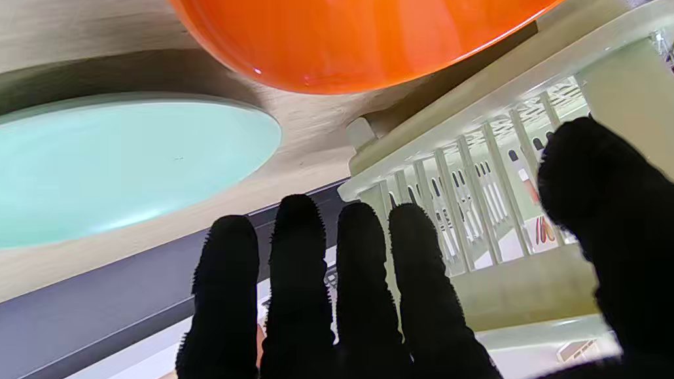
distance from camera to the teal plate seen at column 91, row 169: 218mm.
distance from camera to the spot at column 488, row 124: 242mm.
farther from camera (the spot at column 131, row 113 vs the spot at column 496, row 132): The spot at column 496, row 132.
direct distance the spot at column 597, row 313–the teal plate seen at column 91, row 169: 293mm.
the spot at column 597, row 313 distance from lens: 177mm.
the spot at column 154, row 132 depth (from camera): 205mm.
